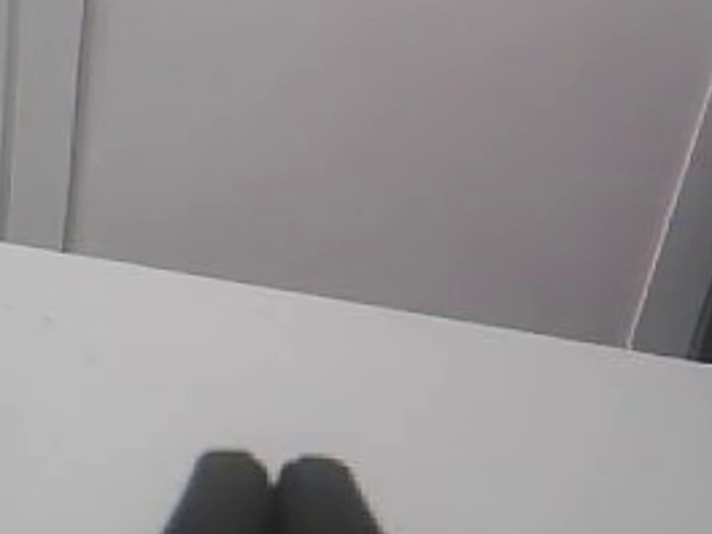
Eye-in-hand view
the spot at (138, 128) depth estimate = 114.8 centimeters
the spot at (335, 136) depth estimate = 113.5 centimeters
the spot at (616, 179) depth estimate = 113.5 centimeters
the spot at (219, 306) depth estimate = 74.1 centimeters
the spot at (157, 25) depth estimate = 109.9 centimeters
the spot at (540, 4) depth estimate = 106.6 centimeters
